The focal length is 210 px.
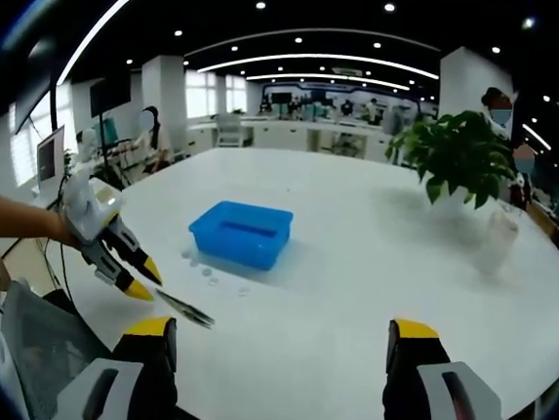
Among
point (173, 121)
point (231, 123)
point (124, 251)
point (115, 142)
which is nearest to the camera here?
point (124, 251)

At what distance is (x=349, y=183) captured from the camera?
27.21 inches

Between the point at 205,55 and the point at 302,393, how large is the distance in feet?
18.829

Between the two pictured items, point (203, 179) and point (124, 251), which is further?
point (203, 179)

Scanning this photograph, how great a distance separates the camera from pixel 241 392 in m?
0.155

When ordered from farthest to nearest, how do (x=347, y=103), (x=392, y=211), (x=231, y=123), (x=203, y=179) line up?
(x=347, y=103) → (x=231, y=123) → (x=203, y=179) → (x=392, y=211)

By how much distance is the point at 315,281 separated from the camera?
30.8 centimetres

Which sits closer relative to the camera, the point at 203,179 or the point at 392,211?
the point at 392,211

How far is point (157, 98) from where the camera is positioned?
313.6 cm

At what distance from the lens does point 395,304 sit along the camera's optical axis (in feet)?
0.837

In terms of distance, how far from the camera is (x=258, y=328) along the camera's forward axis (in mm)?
234

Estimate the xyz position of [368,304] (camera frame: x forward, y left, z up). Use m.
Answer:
(0.262, -0.131, -0.137)

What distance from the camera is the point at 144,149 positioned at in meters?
1.908

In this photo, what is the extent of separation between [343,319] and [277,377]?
0.389 feet

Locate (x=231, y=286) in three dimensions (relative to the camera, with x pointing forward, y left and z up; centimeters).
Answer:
(29.8, 7.4, -11.7)

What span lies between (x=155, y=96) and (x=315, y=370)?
180.99 inches

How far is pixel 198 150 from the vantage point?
126.37 inches

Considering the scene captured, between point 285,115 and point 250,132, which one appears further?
point 285,115

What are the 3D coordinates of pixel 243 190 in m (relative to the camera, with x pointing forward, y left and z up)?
(0.622, 0.110, 0.058)

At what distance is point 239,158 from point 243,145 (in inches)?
85.52

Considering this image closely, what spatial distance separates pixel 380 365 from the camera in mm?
173

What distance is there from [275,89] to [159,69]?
329.6cm

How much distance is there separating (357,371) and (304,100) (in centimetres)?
585.8
